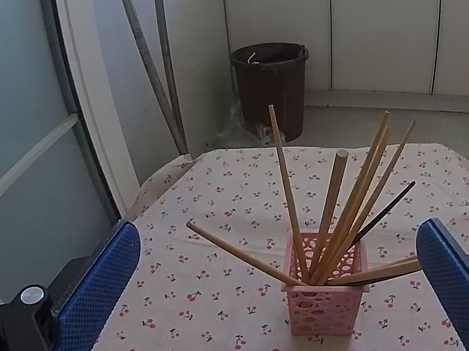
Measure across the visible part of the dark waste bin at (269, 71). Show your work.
True size ≈ 21.6 cm
Edges: (238, 87), (303, 93)
Size in the image = sqrt((303 - 238)^2 + (93 - 87)^2) = 65 px
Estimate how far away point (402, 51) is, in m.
1.19
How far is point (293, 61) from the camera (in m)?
1.03
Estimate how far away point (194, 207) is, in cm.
52.3
